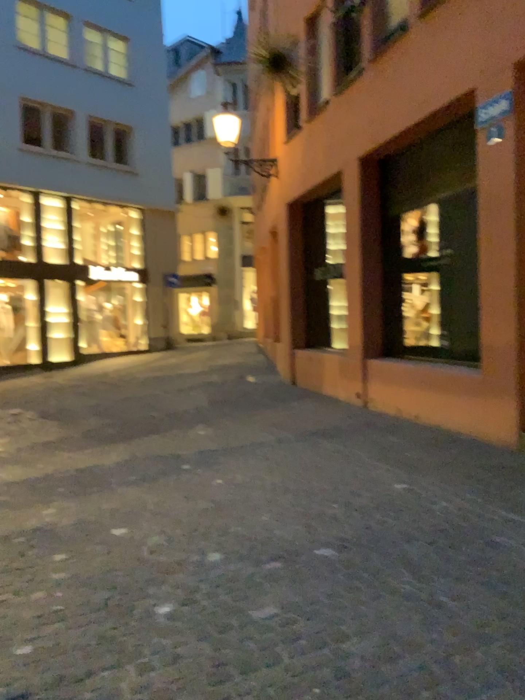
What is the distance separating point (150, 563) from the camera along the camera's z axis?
3244 mm

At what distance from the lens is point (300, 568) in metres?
3.00

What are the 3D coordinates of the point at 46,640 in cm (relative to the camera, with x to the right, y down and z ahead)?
(-93, 128, 253)

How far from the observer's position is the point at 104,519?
4.09 m

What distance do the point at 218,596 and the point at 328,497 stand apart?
4.88 ft

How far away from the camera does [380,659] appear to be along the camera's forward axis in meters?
2.18

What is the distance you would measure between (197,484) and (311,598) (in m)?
2.18

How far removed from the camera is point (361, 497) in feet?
13.3

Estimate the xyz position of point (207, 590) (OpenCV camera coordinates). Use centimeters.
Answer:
(-26, 121, 284)

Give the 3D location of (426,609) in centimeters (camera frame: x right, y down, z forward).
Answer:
(71, 115, 251)

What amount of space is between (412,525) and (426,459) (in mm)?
1512

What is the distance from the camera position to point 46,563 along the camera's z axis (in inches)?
132

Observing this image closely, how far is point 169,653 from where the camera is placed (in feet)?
7.66

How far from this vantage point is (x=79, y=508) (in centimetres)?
440

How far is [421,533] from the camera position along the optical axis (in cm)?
335
